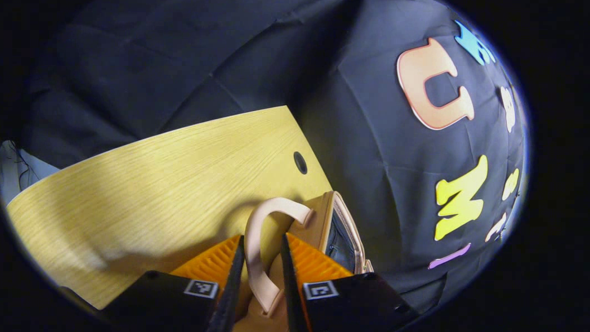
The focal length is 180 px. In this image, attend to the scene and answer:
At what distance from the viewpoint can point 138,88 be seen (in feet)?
0.949

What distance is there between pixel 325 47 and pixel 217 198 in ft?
1.461

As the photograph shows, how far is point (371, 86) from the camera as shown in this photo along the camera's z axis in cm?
37.3

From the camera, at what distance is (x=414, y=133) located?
40.0 centimetres

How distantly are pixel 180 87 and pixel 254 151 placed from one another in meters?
0.367

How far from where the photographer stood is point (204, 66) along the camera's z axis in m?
0.336

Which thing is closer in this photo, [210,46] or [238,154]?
[238,154]

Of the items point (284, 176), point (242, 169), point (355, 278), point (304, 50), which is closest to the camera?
point (355, 278)

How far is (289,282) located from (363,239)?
63.2 centimetres

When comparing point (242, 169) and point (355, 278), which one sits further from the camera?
point (242, 169)

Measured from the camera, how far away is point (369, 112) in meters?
0.404

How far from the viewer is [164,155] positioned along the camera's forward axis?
10.1 cm

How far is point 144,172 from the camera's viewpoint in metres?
0.083

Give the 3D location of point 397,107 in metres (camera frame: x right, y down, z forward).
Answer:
(0.272, -0.167, 0.382)

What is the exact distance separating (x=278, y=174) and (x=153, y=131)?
510mm

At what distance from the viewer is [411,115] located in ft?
1.252

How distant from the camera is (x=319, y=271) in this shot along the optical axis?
8.4 centimetres

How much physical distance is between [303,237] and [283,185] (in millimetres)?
98

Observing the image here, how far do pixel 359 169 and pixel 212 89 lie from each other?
0.486 m

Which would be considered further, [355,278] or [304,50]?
[304,50]

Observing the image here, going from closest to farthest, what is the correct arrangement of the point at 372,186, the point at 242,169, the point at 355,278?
the point at 355,278 → the point at 242,169 → the point at 372,186

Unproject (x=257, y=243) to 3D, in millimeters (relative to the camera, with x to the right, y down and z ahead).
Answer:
(-27, 66, 120)

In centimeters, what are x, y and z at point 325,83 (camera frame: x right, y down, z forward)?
(8.2, -23.0, 39.2)
